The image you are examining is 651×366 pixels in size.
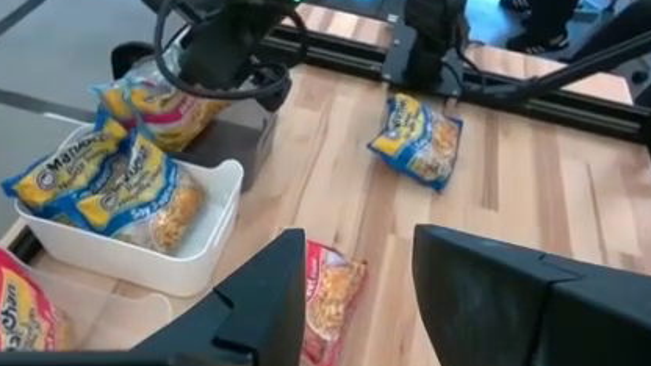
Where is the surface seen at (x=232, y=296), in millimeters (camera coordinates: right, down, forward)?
(-13, 16, 72)

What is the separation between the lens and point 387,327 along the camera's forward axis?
531 mm

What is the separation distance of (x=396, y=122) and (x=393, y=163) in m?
0.063

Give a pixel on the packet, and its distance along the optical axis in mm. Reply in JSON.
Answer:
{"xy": [165, 111], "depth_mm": 588}

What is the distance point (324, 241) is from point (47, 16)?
7.201 ft

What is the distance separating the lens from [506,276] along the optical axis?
2.84 inches

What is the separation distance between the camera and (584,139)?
787 mm

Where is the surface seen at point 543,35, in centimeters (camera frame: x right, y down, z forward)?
(102.9, -69.9, 238.2)

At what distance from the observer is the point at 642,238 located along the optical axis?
26.09 inches

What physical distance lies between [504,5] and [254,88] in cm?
257.3

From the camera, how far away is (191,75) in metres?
0.487

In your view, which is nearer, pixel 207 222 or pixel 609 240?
pixel 207 222

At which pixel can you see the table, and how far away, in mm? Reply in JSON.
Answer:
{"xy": [529, 190], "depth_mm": 698}

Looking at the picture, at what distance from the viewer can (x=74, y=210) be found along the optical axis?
478 mm

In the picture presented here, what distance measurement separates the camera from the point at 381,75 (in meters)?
0.813

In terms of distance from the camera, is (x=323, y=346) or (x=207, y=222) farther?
(x=207, y=222)

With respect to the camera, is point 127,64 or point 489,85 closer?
point 127,64

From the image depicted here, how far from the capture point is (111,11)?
2292 millimetres

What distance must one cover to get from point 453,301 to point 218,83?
17.27 inches
